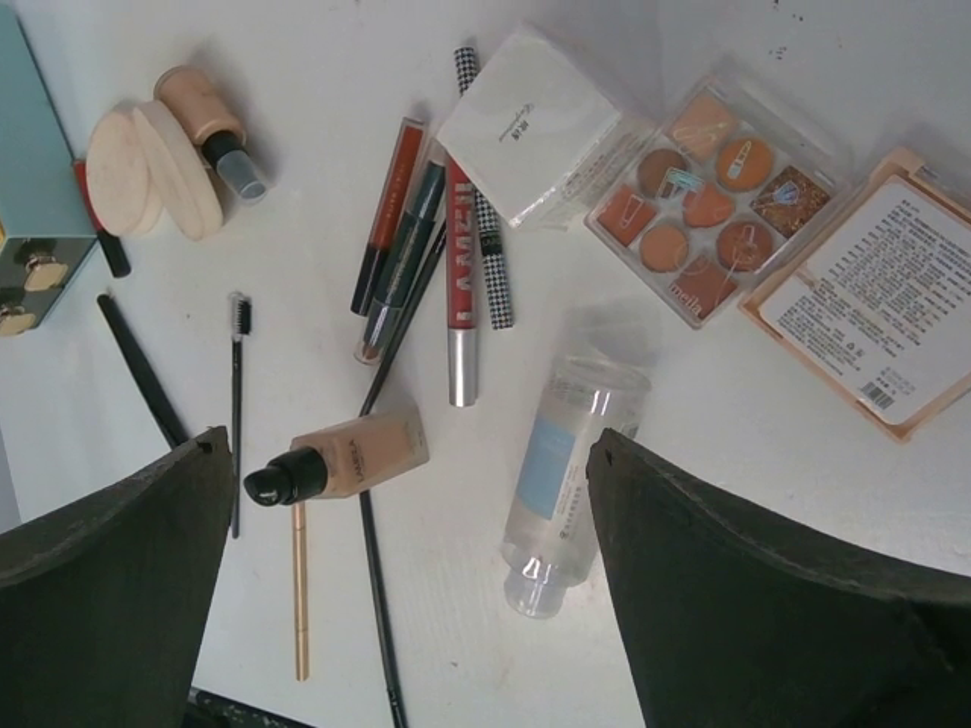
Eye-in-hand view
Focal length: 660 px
Q1. If they were matching objects, which would take up fewer pixels in this wrist-camera shot, the thin black pencil seen at (380, 607) or the printed tan card seen at (908, 296)?
A1. the thin black pencil

Q2. If the reddish-pan palette seen at (713, 190) were knocked straight sideways toward the farther of the photo's left and right edges, which edge would it head for, left or right?
A2. left

Q3. A shout from the camera bounces off each object. Which of the wooden pencil seen at (299, 592) or the printed tan card seen at (908, 296) sends its echo back slower?
A3. the wooden pencil

Q4. Rotate the picture 90 degrees clockwise: which edge, top or bottom, is the black brush seen at (138, 361) now closer to?
A4. top

Q5. If you read the image row by row starting at the top edge, which of the tan foundation bottle seen at (354, 454) or the thin black pencil seen at (380, 607) comes up first?
A5. the tan foundation bottle

Q6. If this photo were mirrored by mistake, on which side of the tan foundation bottle seen at (354, 454) would the white packet seen at (527, 106) appear, left or right?
A6. left

